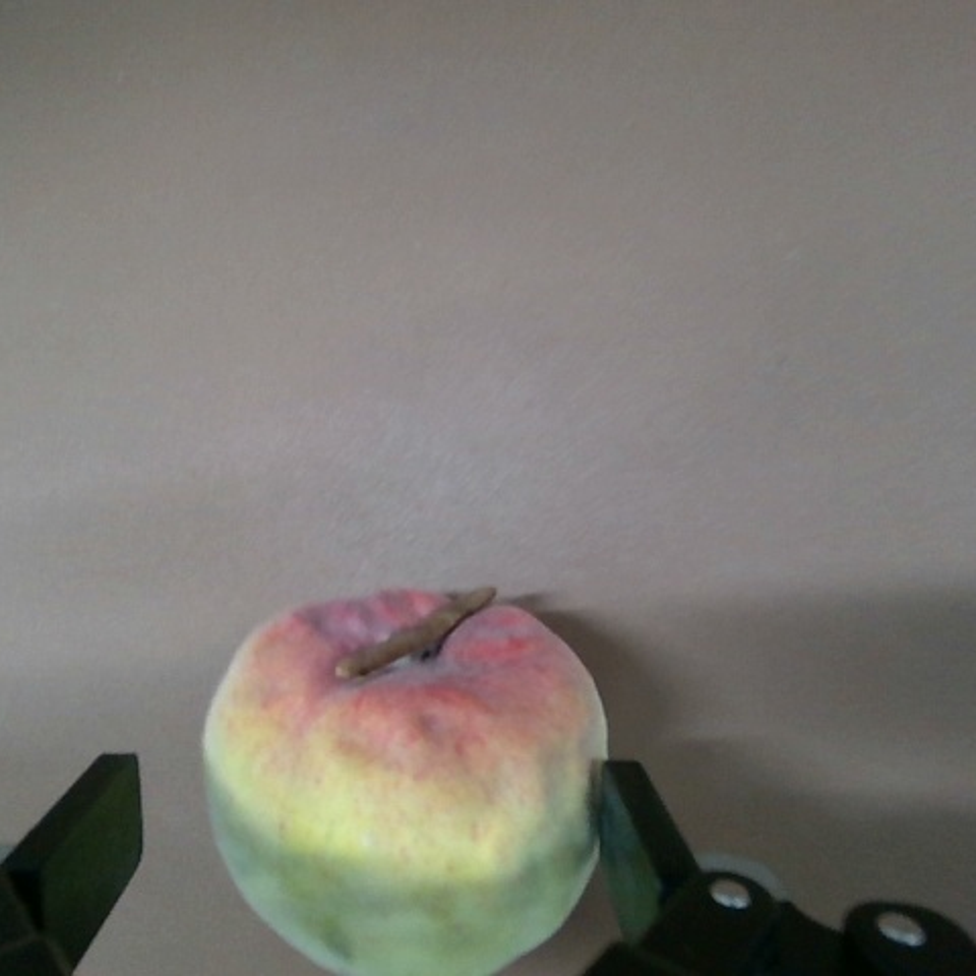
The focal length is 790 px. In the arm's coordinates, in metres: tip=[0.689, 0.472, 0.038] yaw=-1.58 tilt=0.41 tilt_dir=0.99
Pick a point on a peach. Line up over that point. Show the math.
Peach: pixel (403, 783)
Going straight down, the gripper lands at: (376, 777)
Error right in the image ≈ 0.017 m
Error up in the image ≈ 0.007 m
Image right, in the arm's axes = (cos(yaw), sin(yaw)) = (cos(-1.58), sin(-1.58)) = (-0.009, -1.000)
Image up, in the arm's axes = (-sin(yaw), cos(yaw)) = (1.000, -0.009)
Move = error right × image right + error up × image up = 0.017 × (-0.009, -1.000) + 0.007 × (1.000, -0.009) = (0.007, -0.017) m
Goal = tip + move = (0.689, 0.472) + (0.007, -0.017) = (0.696, 0.455) m
Length of the move = √(0.007² + (-0.017)²) = 0.018 m
Lined up already (within 0.02 m)? 0.018 < 0.02, so yes
